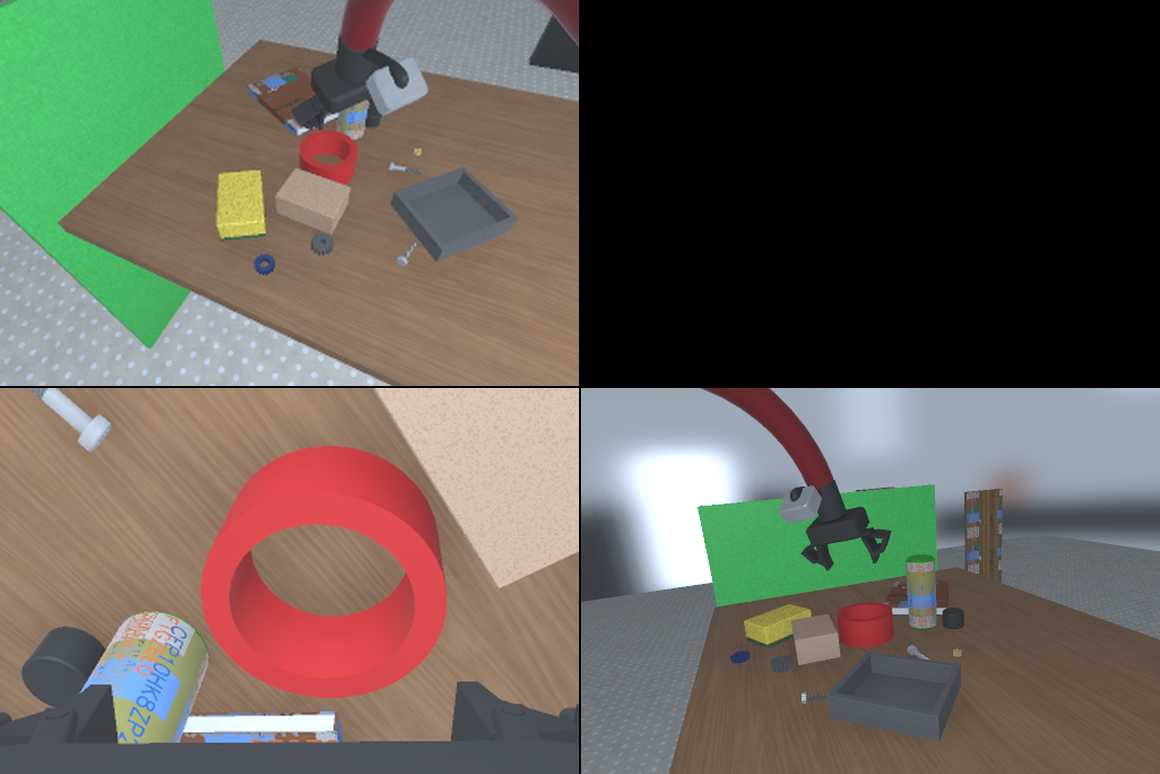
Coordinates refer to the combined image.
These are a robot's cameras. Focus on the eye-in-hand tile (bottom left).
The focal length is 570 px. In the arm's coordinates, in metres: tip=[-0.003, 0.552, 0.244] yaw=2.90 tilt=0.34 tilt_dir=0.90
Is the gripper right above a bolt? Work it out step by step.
Bolt: pixel (57, 400)
Spot straight below the gripper: (329, 485)
Gap right in the picture ~ -0.113 m
Gap up in the picture ~ 0.035 m
Picture right, in the arm's axes = (cos(yaw), sin(yaw)) = (cos(2.90), sin(2.90)) = (-0.971, 0.239)
Picture up, in the arm's axes = (-sin(yaw), cos(yaw)) = (-0.239, -0.971)
Move = gap right * picture right + gap up * picture up = -0.113 * (-0.971, 0.239) + 0.035 * (-0.239, -0.971) = (0.101, -0.061) m
Goal = tip + move = (-0.003, 0.552) + (0.101, -0.061) = (0.098, 0.491) m
Distance to move = sqrt(0.101**2 + (-0.061)**2) = 0.118 m
Lined up (within 0.02 m)? 0.118 >= 0.02, so no
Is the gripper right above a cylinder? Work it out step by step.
Cylinder: pixel (61, 666)
Spot straight below the gripper: (329, 485)
Gap right in the picture ~ -0.137 m
Gap up in the picture ~ -0.097 m
Picture right, in the arm's axes = (cos(yaw), sin(yaw)) = (cos(2.90), sin(2.90)) = (-0.971, 0.239)
Picture up, in the arm's axes = (-sin(yaw), cos(yaw)) = (-0.239, -0.971)
Move = gap right * picture right + gap up * picture up = -0.137 * (-0.971, 0.239) + (-0.097) * (-0.239, -0.971) = (0.156, 0.061) m
Goal = tip + move = (-0.003, 0.552) + (0.156, 0.061) = (0.153, 0.613) m
Distance to move = sqrt(0.156**2 + 0.061**2) = 0.168 m
Lined up (within 0.02 m)? 0.168 >= 0.02, so no
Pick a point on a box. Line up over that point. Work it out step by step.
Box: pixel (529, 446)
Spot straight below the gripper: (329, 485)
Gap right in the picture ~ 0.068 m
Gap up in the picture ~ 0.035 m
Picture right, in the arm's axes = (cos(yaw), sin(yaw)) = (cos(2.90), sin(2.90)) = (-0.971, 0.239)
Picture up, in the arm's axes = (-sin(yaw), cos(yaw)) = (-0.239, -0.971)
Move = gap right * picture right + gap up * picture up = 0.068 * (-0.971, 0.239) + 0.035 * (-0.239, -0.971) = (-0.074, -0.018) m
Goal = tip + move = (-0.003, 0.552) + (-0.074, -0.018) = (-0.077, 0.534) m
Distance to move = sqrt((-0.074)**2 + (-0.018)**2) = 0.076 m
Lined up before the move (within 0.02 m)? 0.076 >= 0.02, so no
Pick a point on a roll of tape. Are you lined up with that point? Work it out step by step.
Roll of tape: pixel (311, 639)
Spot straight below the gripper: (329, 485)
Gap right in the picture ~ -0.004 m
Gap up in the picture ~ -0.071 m
Picture right, in the arm's axes = (cos(yaw), sin(yaw)) = (cos(2.90), sin(2.90)) = (-0.971, 0.239)
Picture up, in the arm's axes = (-sin(yaw), cos(yaw)) = (-0.239, -0.971)
Move = gap right * picture right + gap up * picture up = -0.004 * (-0.971, 0.239) + (-0.071) * (-0.239, -0.971) = (0.021, 0.068) m
Goal = tip + move = (-0.003, 0.552) + (0.021, 0.068) = (0.018, 0.620) m
Distance to move = sqrt(0.021**2 + 0.068**2) = 0.071 m
Lined up (within 0.02 m)? 0.071 >= 0.02, so no
